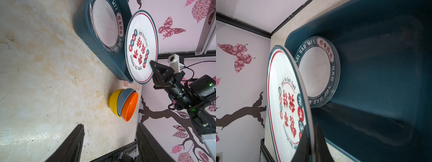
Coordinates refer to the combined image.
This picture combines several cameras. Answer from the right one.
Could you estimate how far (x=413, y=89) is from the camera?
0.165m

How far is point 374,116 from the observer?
0.652 ft

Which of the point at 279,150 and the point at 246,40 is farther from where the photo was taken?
the point at 246,40

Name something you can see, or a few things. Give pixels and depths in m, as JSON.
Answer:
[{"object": "teal plastic bin", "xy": [382, 70], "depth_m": 0.192}, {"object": "white plate", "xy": [284, 98], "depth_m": 0.159}]

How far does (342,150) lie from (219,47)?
74.0 centimetres

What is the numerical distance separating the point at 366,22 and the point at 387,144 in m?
0.219

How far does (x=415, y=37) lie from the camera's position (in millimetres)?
164

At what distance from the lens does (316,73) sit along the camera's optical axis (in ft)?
0.866

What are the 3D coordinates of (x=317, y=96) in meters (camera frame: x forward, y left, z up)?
(0.256, 0.022, -0.041)

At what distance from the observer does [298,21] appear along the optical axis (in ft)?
1.266

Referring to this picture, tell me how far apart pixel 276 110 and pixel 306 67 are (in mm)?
151

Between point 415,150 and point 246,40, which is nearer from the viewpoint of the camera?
point 415,150

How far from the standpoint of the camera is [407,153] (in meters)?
0.151

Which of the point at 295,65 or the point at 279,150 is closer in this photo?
the point at 295,65

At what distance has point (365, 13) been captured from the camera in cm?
17.9

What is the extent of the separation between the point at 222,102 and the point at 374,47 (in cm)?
76.1

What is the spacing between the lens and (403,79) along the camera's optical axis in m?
0.173

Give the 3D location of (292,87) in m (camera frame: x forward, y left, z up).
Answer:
(0.123, 0.045, -0.008)
